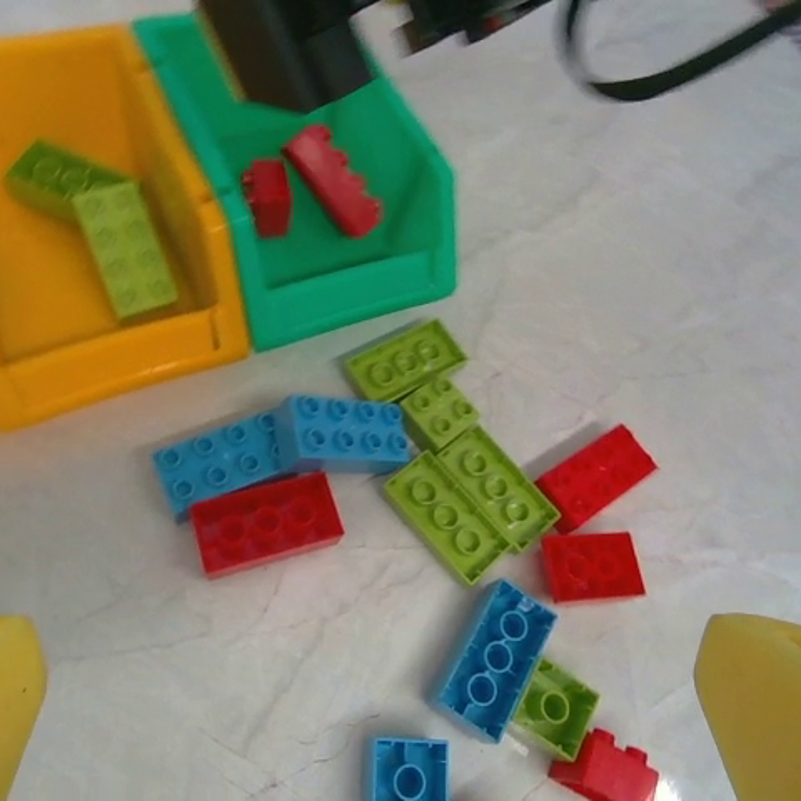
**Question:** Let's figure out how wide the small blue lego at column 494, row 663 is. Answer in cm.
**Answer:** About 3.4 cm

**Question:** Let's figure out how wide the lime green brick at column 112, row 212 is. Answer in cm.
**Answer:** About 3.1 cm

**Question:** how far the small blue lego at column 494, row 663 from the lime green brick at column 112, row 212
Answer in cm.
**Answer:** About 28.4 cm

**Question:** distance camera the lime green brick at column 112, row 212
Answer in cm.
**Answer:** About 32.7 cm

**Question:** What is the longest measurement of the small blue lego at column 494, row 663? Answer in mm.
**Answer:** About 63 mm

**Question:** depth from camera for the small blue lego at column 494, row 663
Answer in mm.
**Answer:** About 294 mm

